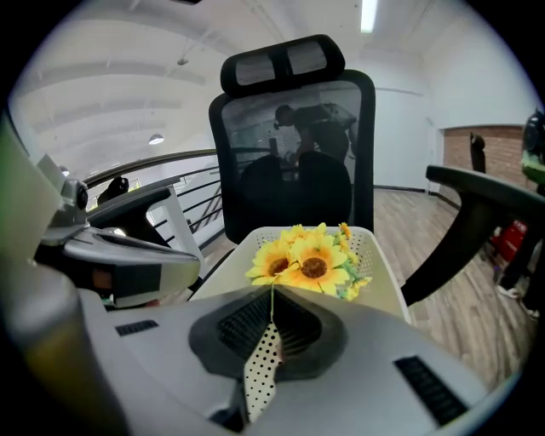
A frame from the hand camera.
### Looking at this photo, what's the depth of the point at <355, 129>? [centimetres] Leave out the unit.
25.8

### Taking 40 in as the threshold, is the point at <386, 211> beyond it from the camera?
Yep

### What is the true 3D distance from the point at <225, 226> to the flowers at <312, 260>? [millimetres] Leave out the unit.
358

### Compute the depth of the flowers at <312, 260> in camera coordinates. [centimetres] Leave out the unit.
16.7

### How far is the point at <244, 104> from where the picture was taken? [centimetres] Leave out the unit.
32.1

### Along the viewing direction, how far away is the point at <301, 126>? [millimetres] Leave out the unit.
300

